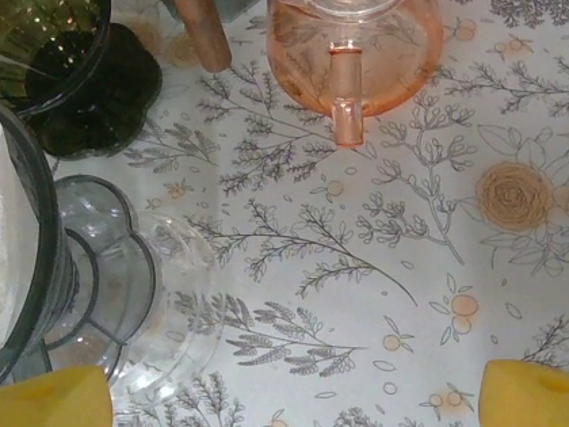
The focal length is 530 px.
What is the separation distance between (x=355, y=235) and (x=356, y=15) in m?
0.12

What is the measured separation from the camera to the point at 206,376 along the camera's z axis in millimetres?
293

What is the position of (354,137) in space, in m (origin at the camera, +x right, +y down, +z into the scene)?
(0.034, -0.037, 0.255)

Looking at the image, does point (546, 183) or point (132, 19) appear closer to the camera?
point (546, 183)

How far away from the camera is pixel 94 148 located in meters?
0.33

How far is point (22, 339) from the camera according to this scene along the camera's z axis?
0.13m

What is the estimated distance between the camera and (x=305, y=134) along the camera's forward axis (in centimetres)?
31.6

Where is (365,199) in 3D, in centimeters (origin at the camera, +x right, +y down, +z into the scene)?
(4.6, -0.8, 30.0)

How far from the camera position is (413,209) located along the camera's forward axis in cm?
29.4

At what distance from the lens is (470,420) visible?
26.4 cm

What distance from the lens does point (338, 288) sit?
0.29 meters

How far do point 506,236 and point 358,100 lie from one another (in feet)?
0.37

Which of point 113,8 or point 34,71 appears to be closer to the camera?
point 34,71

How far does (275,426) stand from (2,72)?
254mm

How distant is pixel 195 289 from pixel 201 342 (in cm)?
2.9

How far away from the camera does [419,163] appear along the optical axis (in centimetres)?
30.0

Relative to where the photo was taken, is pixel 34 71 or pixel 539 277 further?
pixel 34 71
